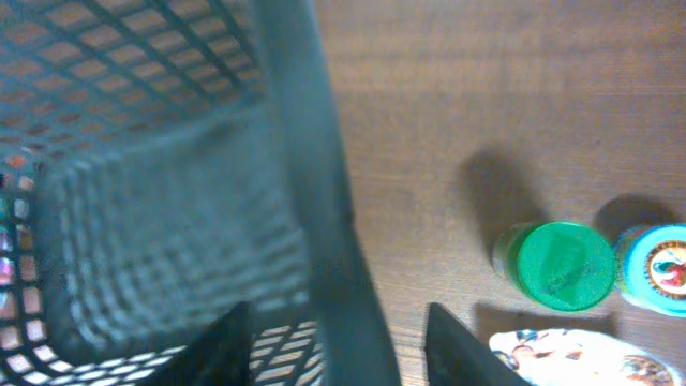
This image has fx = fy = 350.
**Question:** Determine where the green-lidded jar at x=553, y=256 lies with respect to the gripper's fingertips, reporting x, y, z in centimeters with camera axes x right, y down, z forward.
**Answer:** (15.6, 1.3, 15.8)

